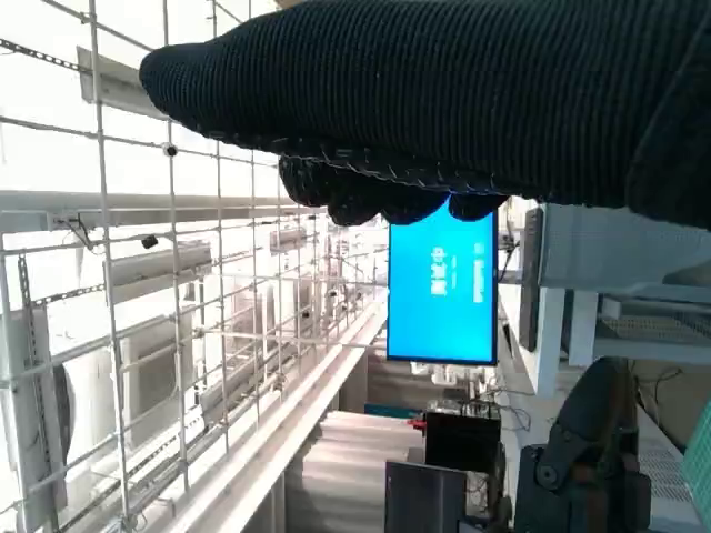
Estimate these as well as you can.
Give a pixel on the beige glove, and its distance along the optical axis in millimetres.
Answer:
I don't see a beige glove.
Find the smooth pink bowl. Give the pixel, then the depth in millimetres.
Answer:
I can't spot any smooth pink bowl.
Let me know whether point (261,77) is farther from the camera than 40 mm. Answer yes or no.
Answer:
yes
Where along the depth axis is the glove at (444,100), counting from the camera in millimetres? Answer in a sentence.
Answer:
It's roughly 57 mm from the lens.
